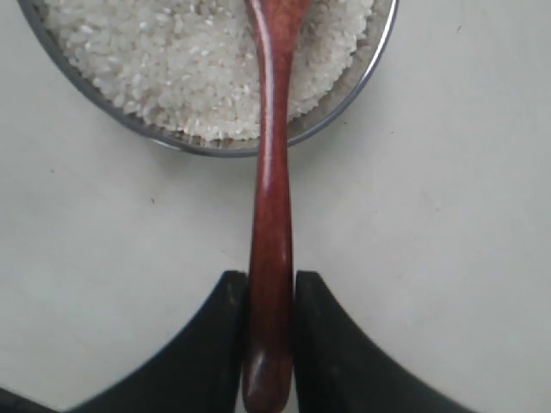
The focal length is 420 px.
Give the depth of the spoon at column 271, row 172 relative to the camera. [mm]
112 millimeters
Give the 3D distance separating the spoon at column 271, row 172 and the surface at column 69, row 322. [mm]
152 millimeters
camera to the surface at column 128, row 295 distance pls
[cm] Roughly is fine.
22 centimeters
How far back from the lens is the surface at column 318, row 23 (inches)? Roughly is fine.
7 inches
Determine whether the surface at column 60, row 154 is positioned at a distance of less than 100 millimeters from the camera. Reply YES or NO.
NO
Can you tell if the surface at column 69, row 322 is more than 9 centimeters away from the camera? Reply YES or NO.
YES
